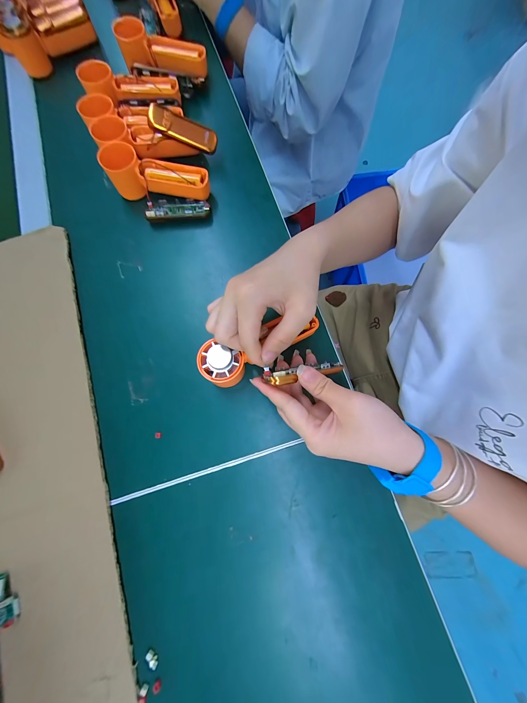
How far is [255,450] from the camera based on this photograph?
0.25 meters

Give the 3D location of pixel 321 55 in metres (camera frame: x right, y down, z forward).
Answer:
(0.084, -0.429, 0.348)

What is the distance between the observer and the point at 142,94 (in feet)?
1.08

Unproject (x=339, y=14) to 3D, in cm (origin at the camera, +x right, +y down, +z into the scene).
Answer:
(10.0, -44.3, 31.6)

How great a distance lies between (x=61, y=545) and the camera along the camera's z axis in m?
0.23

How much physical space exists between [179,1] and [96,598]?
0.79 metres

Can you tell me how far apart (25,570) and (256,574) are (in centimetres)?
22.0

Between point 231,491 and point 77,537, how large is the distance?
15.4cm

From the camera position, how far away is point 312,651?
0.689 feet

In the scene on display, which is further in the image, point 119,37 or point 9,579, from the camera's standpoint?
point 119,37

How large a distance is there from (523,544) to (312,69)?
0.63 metres

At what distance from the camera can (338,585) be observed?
220 mm

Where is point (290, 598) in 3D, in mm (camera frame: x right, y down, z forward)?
(25, 226, 220)

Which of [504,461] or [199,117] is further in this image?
[199,117]

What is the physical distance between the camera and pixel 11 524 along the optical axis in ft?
0.76

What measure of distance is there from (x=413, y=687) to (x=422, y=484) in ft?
0.58

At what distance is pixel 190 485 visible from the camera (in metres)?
0.25

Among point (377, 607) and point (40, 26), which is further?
point (40, 26)

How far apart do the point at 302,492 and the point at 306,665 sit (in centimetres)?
13.4

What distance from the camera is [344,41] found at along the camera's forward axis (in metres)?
0.35

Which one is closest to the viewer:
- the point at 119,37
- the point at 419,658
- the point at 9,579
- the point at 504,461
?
the point at 504,461

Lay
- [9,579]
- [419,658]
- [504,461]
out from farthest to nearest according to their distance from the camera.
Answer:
[9,579]
[419,658]
[504,461]

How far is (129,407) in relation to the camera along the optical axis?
266 millimetres
